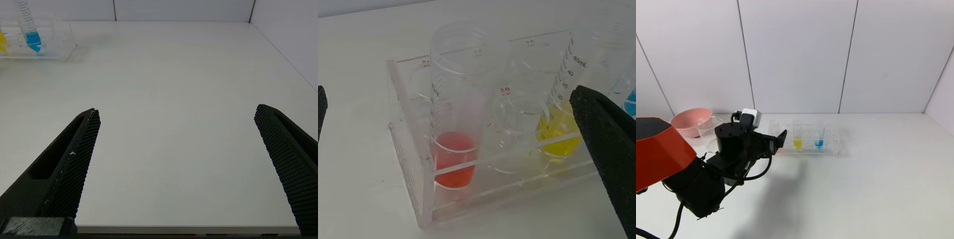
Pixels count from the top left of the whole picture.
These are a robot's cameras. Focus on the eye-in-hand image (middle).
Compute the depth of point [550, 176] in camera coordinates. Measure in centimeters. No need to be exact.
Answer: 24
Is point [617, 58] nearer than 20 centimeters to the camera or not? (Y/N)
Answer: Y.
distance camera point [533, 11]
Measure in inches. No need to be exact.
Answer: 15
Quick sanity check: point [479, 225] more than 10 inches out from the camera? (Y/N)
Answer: N.
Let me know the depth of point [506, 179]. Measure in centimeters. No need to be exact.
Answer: 23
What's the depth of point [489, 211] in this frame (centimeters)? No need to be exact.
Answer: 22
